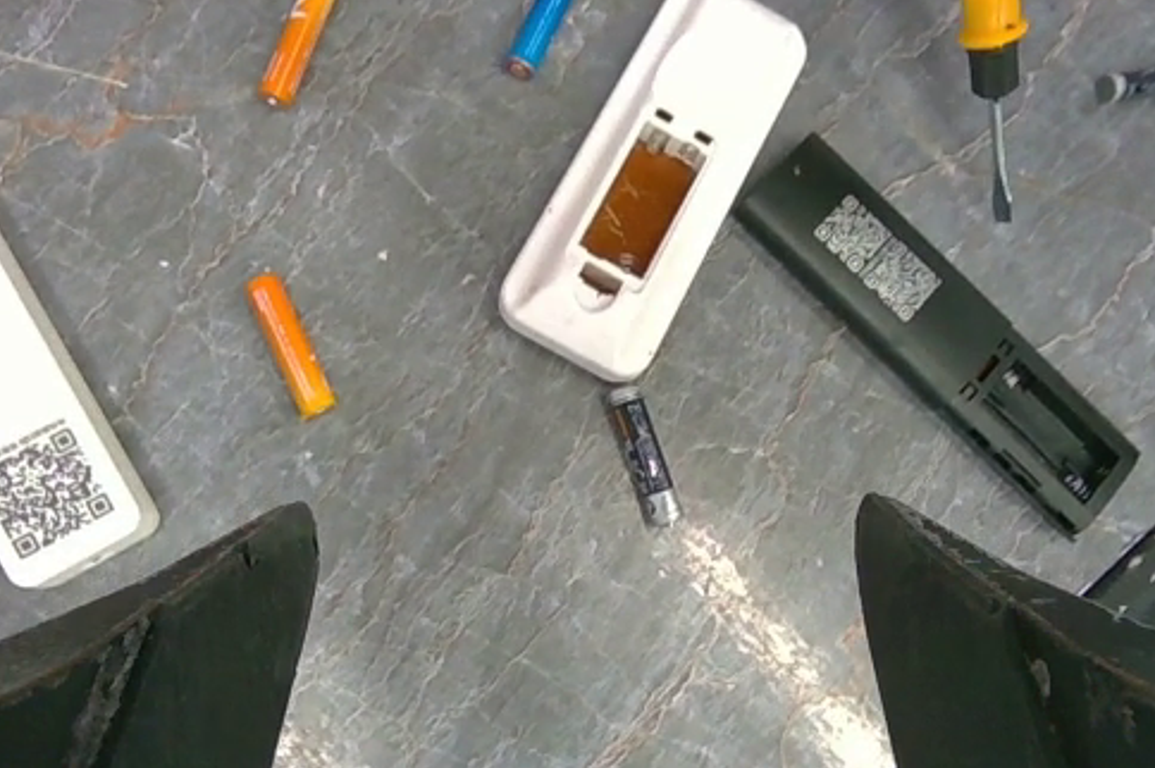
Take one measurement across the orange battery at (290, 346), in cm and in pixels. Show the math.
Real size ≈ 4.2 cm
Edges: (260, 278), (319, 411)
Size in the image = √((319 − 260)² + (411 − 278)²) = 145 px
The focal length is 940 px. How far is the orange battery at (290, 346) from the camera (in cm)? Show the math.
Depth = focal length × real size / size in the image = 940 × 4.2 / 145 = 27.2 cm
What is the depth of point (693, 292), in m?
0.295
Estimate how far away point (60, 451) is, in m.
0.239
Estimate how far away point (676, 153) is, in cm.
28.8
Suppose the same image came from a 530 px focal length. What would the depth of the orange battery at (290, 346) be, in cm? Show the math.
Depth = focal length × real size / size in the image = 530 × 4.2 / 145 = 15.4 cm
